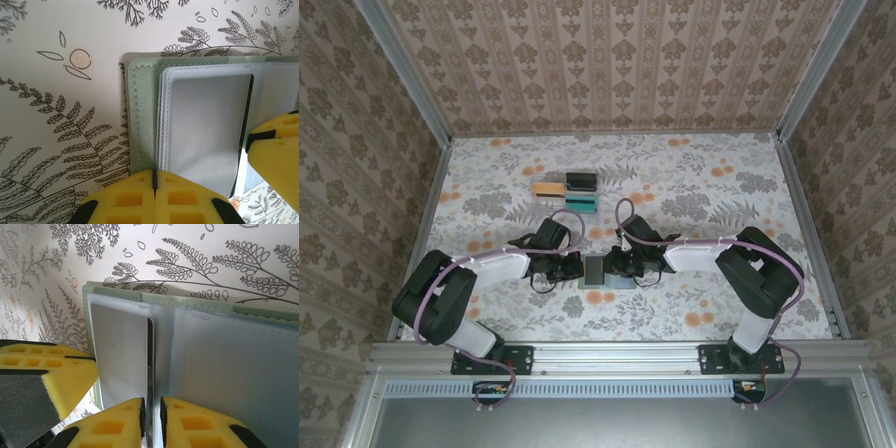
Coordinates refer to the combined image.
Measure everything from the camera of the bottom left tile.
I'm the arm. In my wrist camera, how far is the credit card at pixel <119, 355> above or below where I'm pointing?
Up by 1.3 cm.
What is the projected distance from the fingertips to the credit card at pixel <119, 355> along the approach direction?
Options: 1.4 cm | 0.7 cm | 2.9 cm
2.9 cm
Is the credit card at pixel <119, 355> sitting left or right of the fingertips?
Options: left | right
left
